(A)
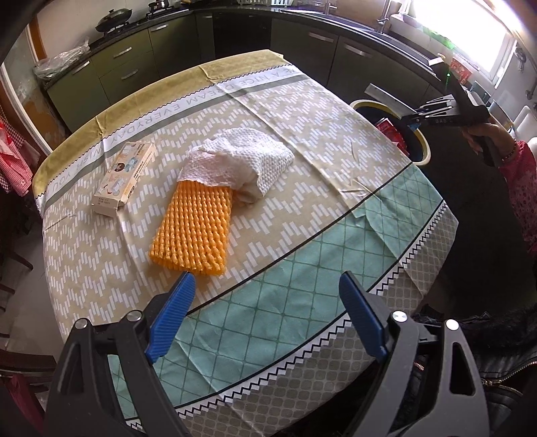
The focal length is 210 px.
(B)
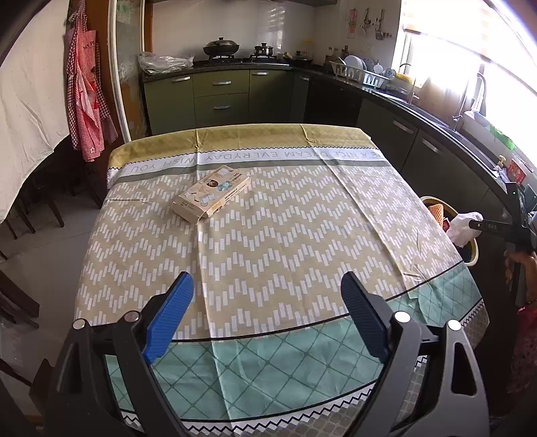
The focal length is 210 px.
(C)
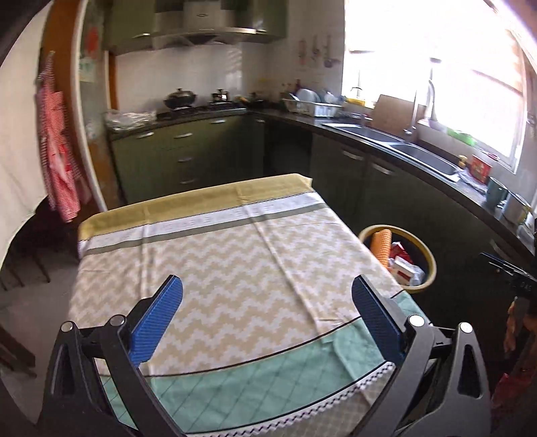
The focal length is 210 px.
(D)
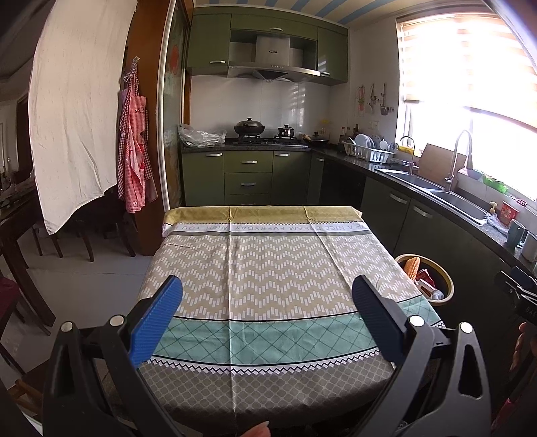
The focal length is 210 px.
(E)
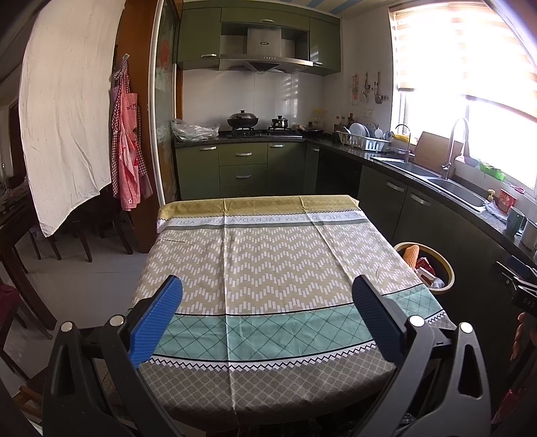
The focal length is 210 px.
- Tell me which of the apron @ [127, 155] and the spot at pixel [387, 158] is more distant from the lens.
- The spot at pixel [387, 158] is deeper.
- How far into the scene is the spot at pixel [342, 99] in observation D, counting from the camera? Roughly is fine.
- Its depth is about 2.04 m.
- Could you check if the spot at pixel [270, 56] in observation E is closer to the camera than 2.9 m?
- Yes.
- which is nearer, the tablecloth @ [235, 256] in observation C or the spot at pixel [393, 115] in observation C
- The tablecloth @ [235, 256] in observation C is the nearer one.
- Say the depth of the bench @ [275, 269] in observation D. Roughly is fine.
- That's 0.44 m.
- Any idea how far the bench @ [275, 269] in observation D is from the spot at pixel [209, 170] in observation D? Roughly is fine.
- roughly 1.64 m
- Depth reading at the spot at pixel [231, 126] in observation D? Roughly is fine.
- It's about 2.19 m away.
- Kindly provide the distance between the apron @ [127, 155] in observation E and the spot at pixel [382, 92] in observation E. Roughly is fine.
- Roughly 2.14 m.
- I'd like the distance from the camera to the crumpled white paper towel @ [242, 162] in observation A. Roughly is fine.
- Maybe 0.21 m.
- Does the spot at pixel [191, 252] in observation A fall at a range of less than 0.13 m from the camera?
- No.
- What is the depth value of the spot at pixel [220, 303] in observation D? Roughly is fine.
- Around 0.34 m.
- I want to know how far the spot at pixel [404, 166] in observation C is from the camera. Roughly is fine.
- The depth is 0.66 m.
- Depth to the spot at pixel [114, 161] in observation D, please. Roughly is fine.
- Close to 1.01 m.
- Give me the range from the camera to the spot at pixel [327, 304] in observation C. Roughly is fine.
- The spot at pixel [327, 304] in observation C sits about 0.28 m away.
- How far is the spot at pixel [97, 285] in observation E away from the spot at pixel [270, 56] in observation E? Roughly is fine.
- I get 2.53 m.
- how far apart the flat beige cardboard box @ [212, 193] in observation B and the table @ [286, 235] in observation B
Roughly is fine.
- Roughly 0.12 m.
